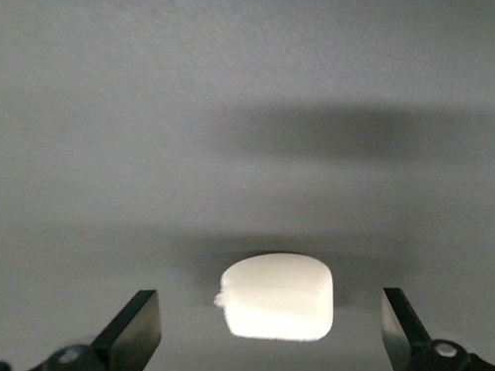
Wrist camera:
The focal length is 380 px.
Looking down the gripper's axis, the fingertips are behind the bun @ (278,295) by 4.1 centimetres.
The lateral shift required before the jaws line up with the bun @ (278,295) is 0.1 centimetres right.
